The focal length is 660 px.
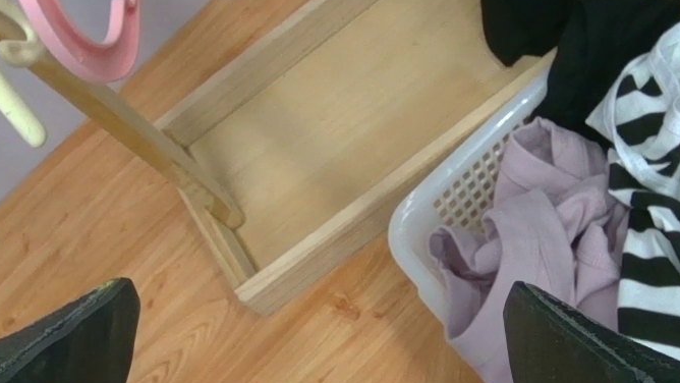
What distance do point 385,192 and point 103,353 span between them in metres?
0.455

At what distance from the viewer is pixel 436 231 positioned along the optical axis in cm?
50.4

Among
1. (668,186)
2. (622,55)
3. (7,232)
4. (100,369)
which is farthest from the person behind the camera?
(7,232)

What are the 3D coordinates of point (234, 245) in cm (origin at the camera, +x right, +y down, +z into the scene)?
(-10.1, 5.2, 62.6)

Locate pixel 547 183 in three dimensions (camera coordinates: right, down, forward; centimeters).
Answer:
(15.1, -0.5, 48.6)

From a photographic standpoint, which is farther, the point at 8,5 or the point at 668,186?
the point at 668,186

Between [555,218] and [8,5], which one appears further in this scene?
[555,218]

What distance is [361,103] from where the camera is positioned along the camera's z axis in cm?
67.2

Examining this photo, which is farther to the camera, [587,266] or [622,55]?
[622,55]

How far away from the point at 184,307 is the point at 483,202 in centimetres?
31.2

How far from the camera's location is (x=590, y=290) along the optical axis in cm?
41.8

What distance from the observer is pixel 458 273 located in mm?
489

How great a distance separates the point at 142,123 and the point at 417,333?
0.940 ft

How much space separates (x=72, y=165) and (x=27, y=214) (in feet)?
0.256

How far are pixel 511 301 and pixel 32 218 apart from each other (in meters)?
0.739

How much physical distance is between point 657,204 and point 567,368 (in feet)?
1.120

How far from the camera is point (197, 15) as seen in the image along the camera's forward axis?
2.652 feet

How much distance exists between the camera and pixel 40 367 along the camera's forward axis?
9.7 centimetres

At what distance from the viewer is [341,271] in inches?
24.00

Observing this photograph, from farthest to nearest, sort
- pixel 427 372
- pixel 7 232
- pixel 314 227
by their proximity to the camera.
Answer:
pixel 7 232 → pixel 314 227 → pixel 427 372

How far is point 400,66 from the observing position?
67.5cm

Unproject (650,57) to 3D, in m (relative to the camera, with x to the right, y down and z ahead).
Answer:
(0.217, -0.093, 0.469)

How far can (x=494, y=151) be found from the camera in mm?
512
